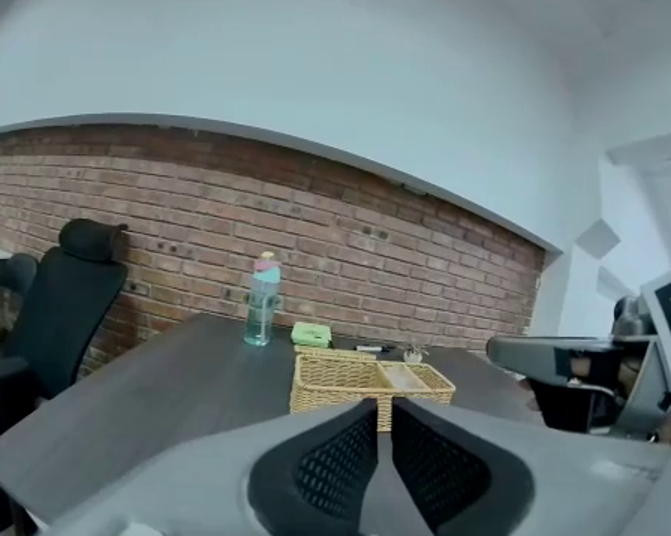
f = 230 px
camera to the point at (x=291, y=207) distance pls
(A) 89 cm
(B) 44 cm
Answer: (A) 89 cm
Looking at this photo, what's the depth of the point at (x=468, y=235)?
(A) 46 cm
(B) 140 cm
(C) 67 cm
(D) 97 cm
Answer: (D) 97 cm
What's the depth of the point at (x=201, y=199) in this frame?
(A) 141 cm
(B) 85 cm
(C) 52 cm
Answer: (B) 85 cm
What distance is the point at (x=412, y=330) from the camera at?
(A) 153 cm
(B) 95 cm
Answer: (B) 95 cm
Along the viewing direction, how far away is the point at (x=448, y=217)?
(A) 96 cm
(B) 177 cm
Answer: (A) 96 cm
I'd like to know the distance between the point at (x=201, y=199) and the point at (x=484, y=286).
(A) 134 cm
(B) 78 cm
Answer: (A) 134 cm
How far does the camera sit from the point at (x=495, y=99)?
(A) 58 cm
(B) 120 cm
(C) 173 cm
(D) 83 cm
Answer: (D) 83 cm
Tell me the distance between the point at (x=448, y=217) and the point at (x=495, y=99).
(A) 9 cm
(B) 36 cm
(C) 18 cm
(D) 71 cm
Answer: (D) 71 cm
